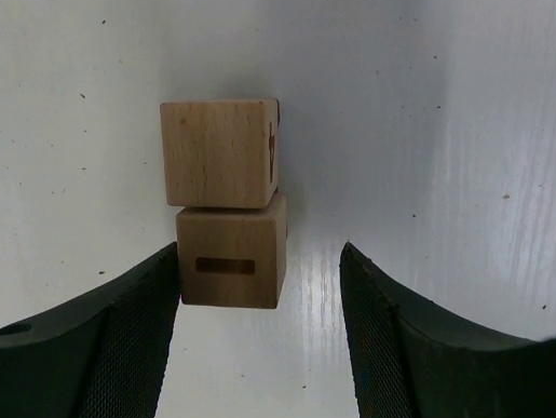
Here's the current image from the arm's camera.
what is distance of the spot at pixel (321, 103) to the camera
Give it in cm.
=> 16.7 centimetres.
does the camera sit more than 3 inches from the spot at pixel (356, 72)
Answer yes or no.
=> Yes.
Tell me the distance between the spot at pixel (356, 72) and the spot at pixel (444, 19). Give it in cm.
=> 3.6 centimetres.
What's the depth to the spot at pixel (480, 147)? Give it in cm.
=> 16.5 centimetres.
